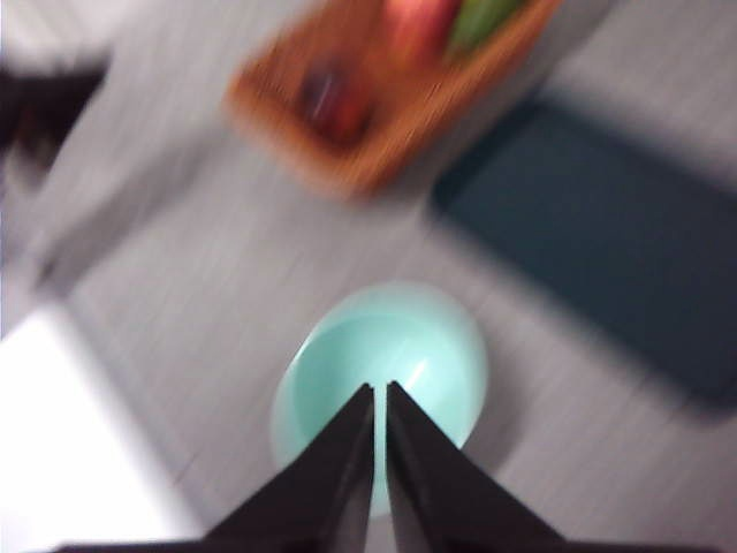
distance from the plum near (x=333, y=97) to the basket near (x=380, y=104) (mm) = 75
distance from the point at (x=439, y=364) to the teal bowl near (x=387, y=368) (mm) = 40
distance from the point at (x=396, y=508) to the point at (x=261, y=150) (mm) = 468
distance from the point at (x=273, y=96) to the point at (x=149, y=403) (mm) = 302
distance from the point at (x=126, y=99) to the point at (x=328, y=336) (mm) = 451
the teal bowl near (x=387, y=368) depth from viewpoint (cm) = 37.1
